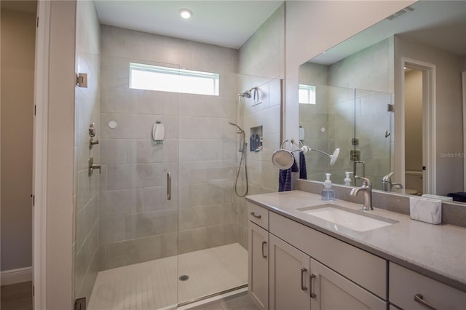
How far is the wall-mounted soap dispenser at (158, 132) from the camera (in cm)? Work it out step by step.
Edge pixels: (158, 120), (157, 143)
Real span ≈ 25.9 cm
Span in the image = sqrt((158 - 157)^2 + (143 - 120)^2) = 23 px
Focal length ≈ 210 px
Depth = focal length * real span / span in the image = 210 * 25.9 / 23 = 236.5 cm
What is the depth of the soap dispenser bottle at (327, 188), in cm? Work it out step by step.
Edge pixels: (326, 172), (330, 200)
Real span ≈ 21.1 cm
Span in the image = sqrt((330 - 326)^2 + (200 - 172)^2) = 28 px
Depth = focal length * real span / span in the image = 210 * 21.1 / 28 = 158.2 cm
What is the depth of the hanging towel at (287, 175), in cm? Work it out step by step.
Edge pixels: (295, 160), (279, 191)
Real span ≈ 33.7 cm
Span in the image = sqrt((295 - 279)^2 + (191 - 160)^2) = 35 px
Depth = focal length * real span / span in the image = 210 * 33.7 / 35 = 202.2 cm
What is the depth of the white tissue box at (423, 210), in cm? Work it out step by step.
Edge pixels: (409, 210), (441, 210)
Real span ≈ 15.9 cm
Span in the image = 441 - 409 = 32 px
Depth = focal length * real span / span in the image = 210 * 15.9 / 32 = 104.3 cm
